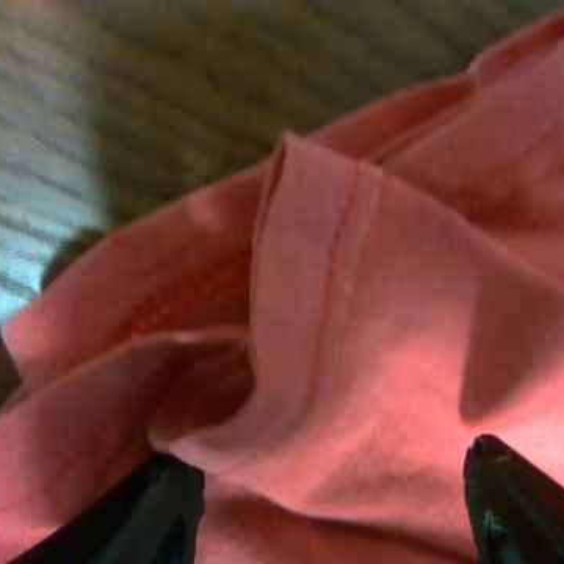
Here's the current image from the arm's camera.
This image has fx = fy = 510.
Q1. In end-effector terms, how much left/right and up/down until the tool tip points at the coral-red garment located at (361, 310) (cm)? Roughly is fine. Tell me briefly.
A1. Shift 1cm right and 3cm up.

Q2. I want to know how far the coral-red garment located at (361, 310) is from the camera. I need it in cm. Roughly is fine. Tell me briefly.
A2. About 9cm from the camera.

